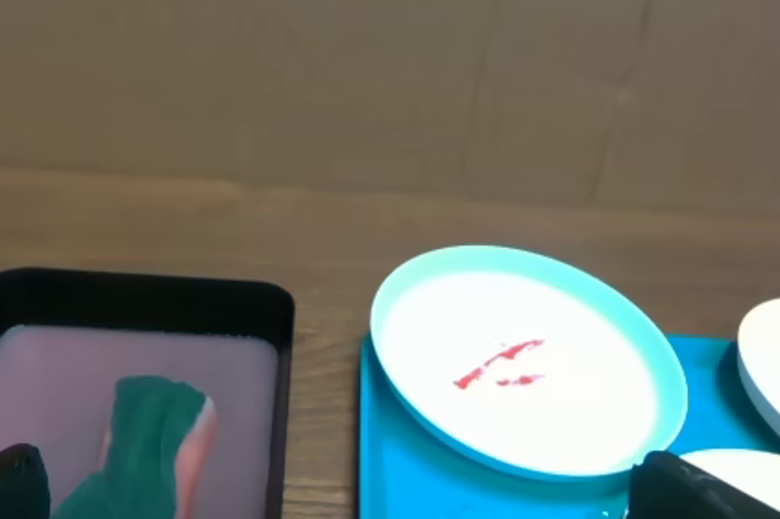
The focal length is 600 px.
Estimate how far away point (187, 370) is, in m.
0.349
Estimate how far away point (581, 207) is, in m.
0.619
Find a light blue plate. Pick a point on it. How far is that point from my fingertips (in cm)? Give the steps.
Where the fingertips would meet: at (334, 478), depth ≈ 9.5 cm
Light blue plate: at (442, 263), depth ≈ 41.3 cm
Ahead = object depth - fingertip depth = 41.3 - 9.5 = 31.8 cm
Right of the fingertips ≈ 7.1 cm
Down from the fingertips ≈ -3.6 cm
Total distance = √(ahead² + right² + down²) = √(31.8² + 7.1² + (-3.6)²) = 32.8 cm
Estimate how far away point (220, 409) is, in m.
0.326
